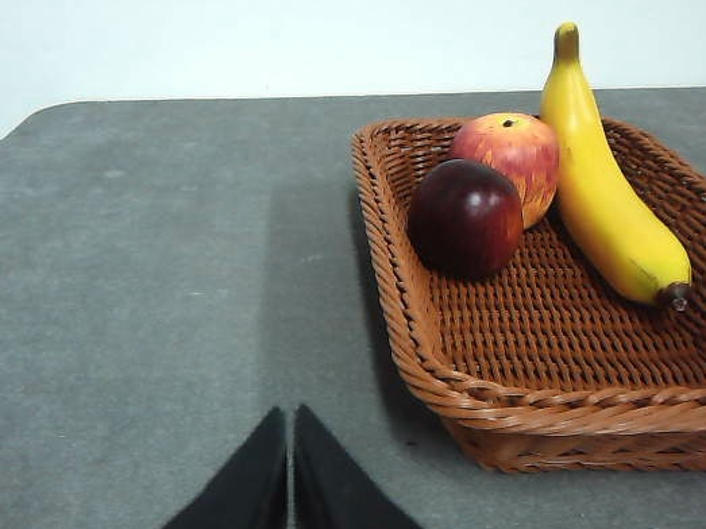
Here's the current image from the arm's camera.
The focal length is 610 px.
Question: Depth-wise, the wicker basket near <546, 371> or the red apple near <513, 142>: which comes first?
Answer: wicker basket

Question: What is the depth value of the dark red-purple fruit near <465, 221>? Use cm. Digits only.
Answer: 32.4

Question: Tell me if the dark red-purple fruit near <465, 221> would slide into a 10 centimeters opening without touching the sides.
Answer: yes

